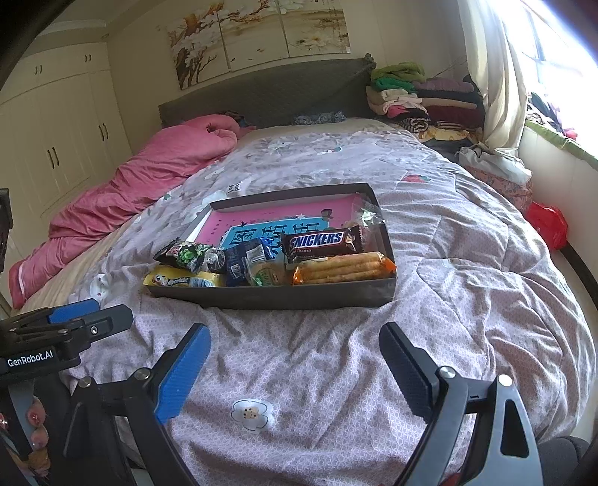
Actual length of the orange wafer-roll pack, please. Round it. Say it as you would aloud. nine centimetres
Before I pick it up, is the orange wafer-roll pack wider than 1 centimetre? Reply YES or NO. YES
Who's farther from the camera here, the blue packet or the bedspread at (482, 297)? the blue packet
